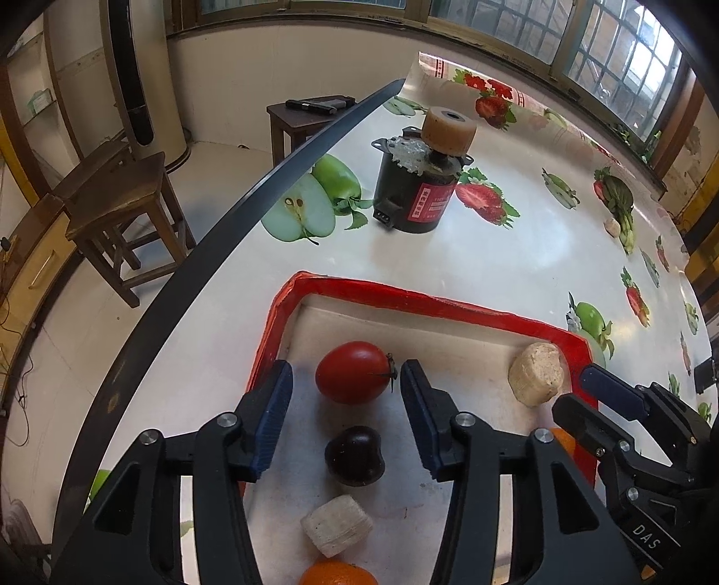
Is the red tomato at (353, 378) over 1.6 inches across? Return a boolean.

False

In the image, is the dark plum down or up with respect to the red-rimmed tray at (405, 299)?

Down.

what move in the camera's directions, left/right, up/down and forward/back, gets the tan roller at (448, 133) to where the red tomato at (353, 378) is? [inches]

Left 2.3 inches, down 5.2 inches, back 0.9 inches.

